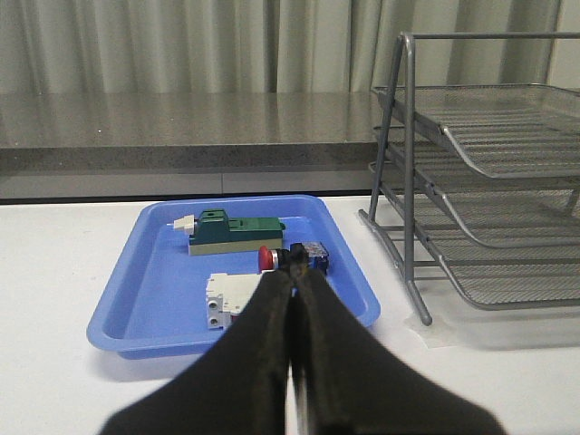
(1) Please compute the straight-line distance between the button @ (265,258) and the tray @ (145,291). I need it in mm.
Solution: 137 mm.
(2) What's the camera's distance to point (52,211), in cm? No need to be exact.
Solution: 71 cm.
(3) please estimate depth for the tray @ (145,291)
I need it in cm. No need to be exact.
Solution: 49 cm.
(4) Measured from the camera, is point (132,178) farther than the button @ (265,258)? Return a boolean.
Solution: True
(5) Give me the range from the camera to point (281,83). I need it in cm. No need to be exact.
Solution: 126 cm.
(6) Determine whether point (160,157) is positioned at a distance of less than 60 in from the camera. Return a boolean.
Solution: True
